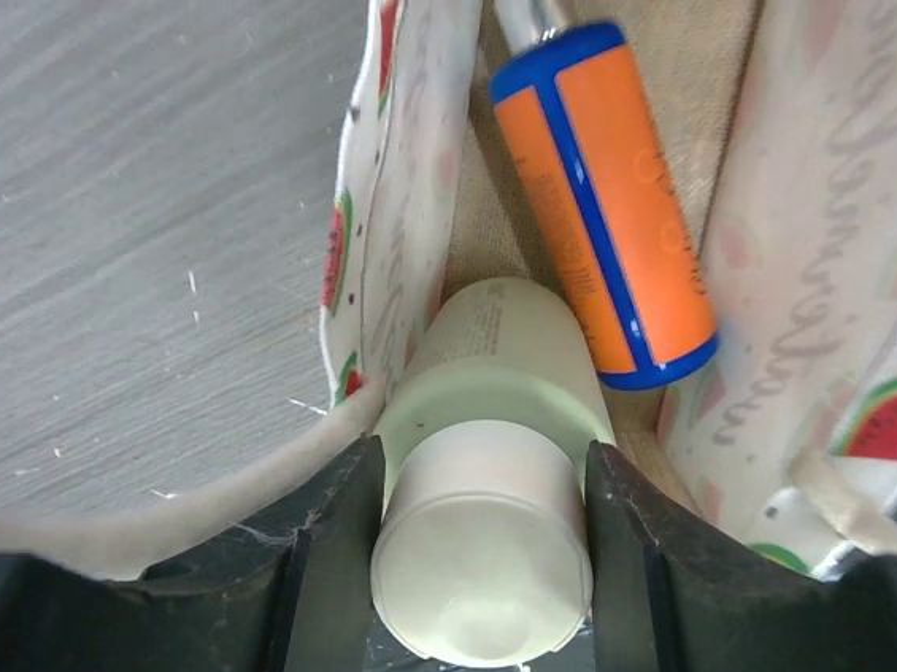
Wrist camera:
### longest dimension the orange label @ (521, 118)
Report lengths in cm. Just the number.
11.3

